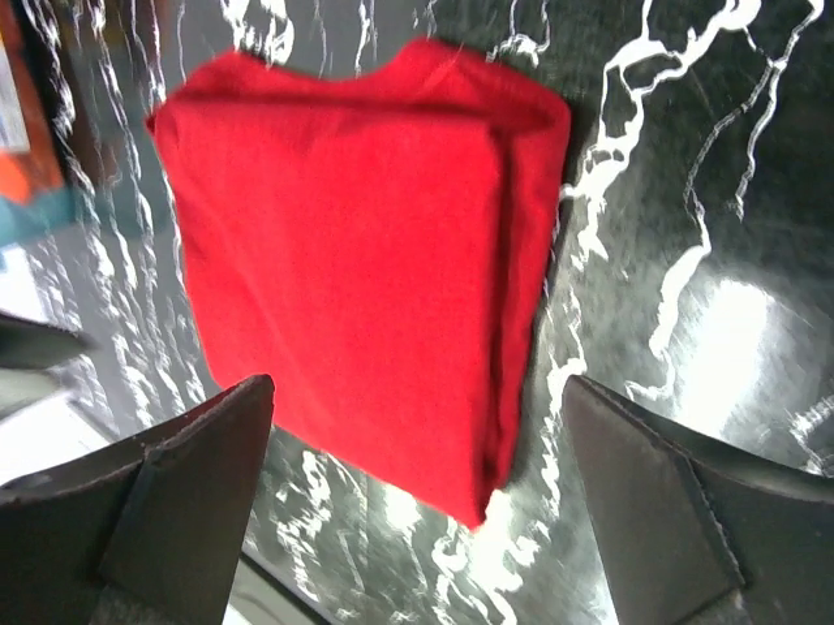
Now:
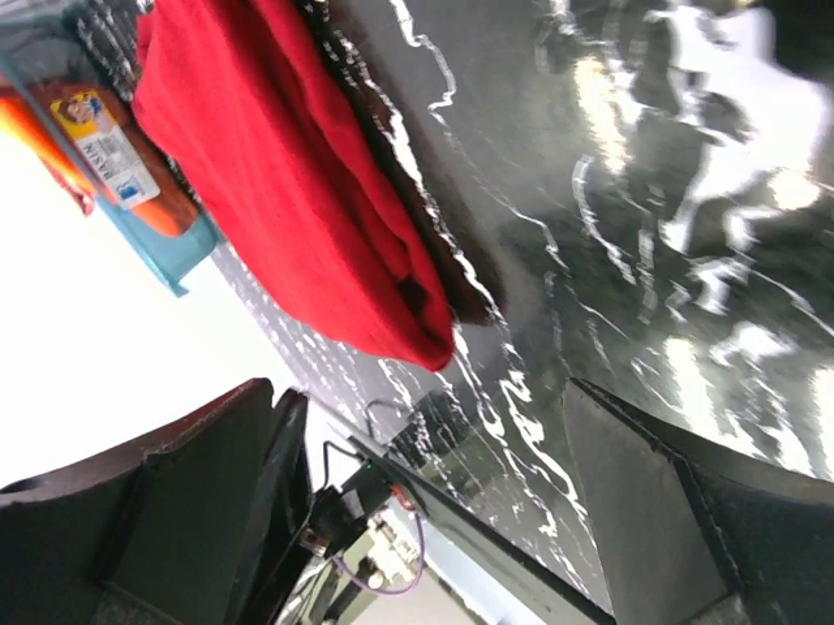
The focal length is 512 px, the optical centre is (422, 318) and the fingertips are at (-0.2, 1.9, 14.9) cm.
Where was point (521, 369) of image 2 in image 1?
[542, 544]
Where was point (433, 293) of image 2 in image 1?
[500, 471]
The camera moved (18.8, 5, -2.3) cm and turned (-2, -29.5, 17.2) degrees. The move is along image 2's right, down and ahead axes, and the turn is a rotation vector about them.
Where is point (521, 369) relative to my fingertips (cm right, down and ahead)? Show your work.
In image 1: (542, 544)
Lens distortion: small
With the camera's turn undone = (542, 544) rotated by (2, 29.5, -17.2) degrees = (979, 491)
Disparity in x = 979 − 521 = 458 px
Pixels from centre = 979 − 422 = 557 px
Depth = (focal length × move right − pixels from centre × move ahead) / disparity = (512 × 18.8 − 557 × (-2.3)) / 458 = (9625.6 − (-1281.1)) / 458 = 10906.7 / 458 = 23.8 cm
Right of the camera = (x − centre x) × depth / focal length = (521 − 422) × 23.8 / 512 = 4.6 cm
Down from the camera = (y − centre y) × depth / focal length = (369 − 318) × 23.8 / 512 = 2.4 cm
Offset = (right, down, depth) − fingertips = (4.6, 2.4, 23.8) − (-0.2, 1.9, 14.9) = (4.8, 0.5, 8.9) cm
Would closing now pinch that exact spot? no
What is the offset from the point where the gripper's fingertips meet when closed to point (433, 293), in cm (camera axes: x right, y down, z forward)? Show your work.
In image 1: (500, 471)
Lens distortion: small
With the camera's turn undone = (500, 471) rotated by (2, 29.5, -17.2) degrees = (875, 407)
Disparity in x = 875 − 433 = 442 px
Pixels from centre = 875 − 422 = 453 px
Depth = (focal length × move right − pixels from centre × move ahead) / disparity = (512 × 18.8 − 453 × (-2.3)) / 442 = (9625.6 − (-1041.9)) / 442 = 10667.5 / 442 = 24.1 cm
Right of the camera = (x − centre x) × depth / focal length = (433 − 422) × 24.1 / 512 = 0.5 cm
Down from the camera = (y − centre y) × depth / focal length = (293 − 318) × 24.1 / 512 = -1.2 cm
Offset = (right, down, depth) − fingertips = (0.5, -1.2, 24.1) − (-0.2, 1.9, 14.9) = (0.7, -3.1, 9.2) cm
Would closing now pinch that exact spot? no
